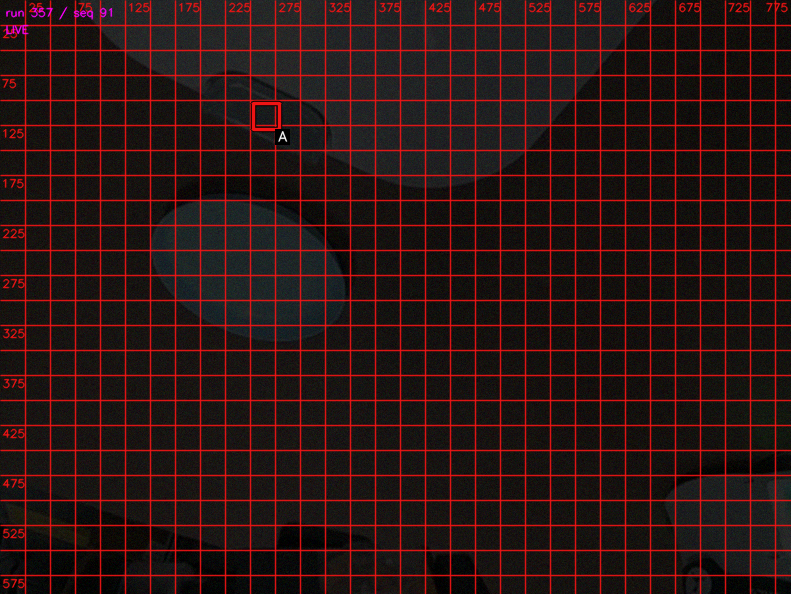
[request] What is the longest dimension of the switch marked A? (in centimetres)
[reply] approximately 7 cm
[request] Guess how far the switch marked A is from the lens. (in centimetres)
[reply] approximately 36 cm
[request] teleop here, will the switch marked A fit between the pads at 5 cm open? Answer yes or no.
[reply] yes
